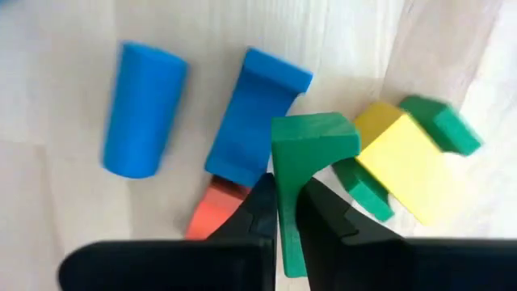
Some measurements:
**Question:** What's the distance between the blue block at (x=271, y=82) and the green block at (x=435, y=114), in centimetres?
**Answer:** The distance is about 7.5 centimetres.

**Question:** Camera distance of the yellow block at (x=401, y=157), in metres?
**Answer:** The depth is 0.122 metres.

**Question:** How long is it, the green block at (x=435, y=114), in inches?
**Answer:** 1.5 inches or so.

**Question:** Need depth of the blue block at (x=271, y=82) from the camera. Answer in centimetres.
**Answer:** I'd estimate 11.3 centimetres.

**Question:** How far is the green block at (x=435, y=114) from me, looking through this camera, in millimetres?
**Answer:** 116 millimetres from the camera.

